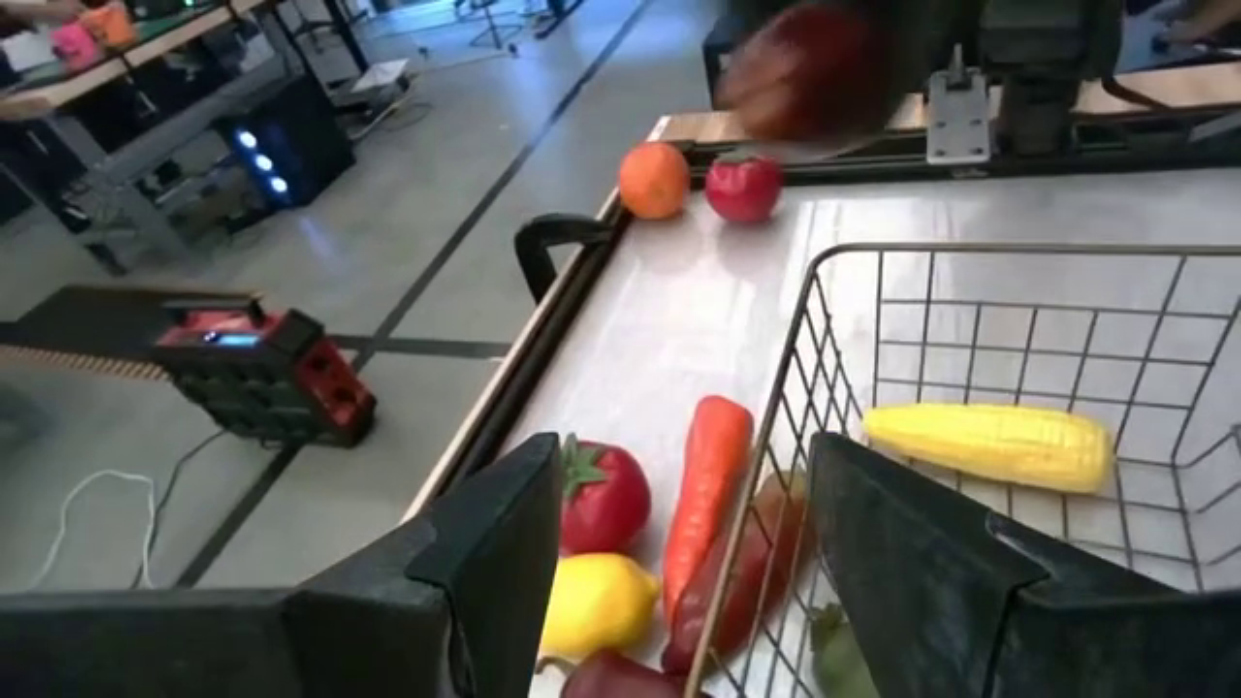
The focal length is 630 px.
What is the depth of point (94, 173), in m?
2.506
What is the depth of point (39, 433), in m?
2.213
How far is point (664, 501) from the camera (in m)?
0.398
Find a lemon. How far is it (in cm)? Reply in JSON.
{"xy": [605, 592], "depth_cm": 31.3}
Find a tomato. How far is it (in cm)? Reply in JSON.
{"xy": [605, 510], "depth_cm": 34.2}
